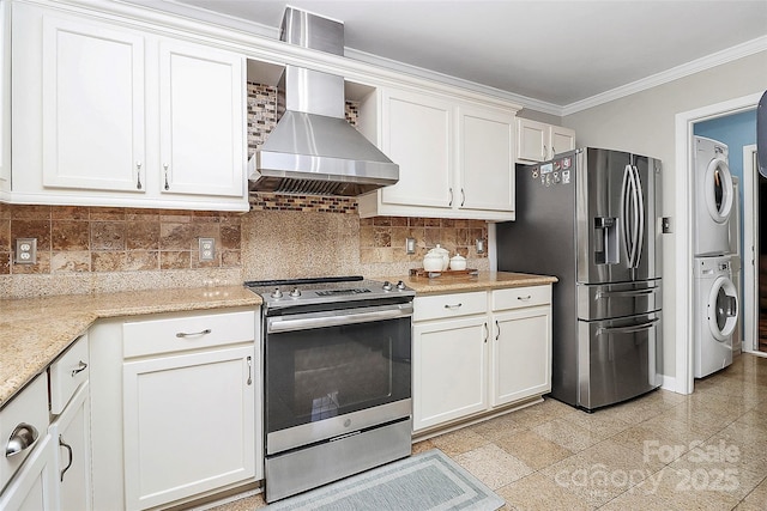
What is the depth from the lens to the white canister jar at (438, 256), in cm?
269.5
